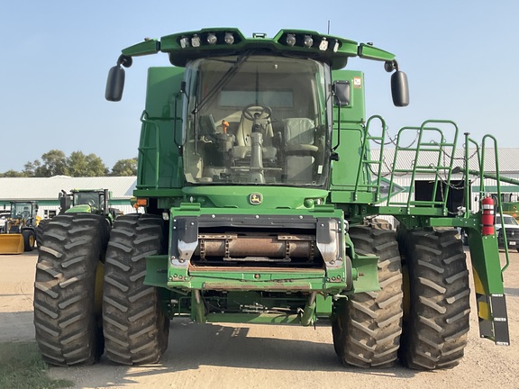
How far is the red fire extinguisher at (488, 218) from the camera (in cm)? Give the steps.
Edges: (488, 196), (488, 235)
Real span: about 40.2 cm
Span in pixels = 235 - 196 = 39 px
Focal length: about 600 px
Depth = focal length * real span / span in pixels = 600 * 40.2 / 39 = 618.5 cm
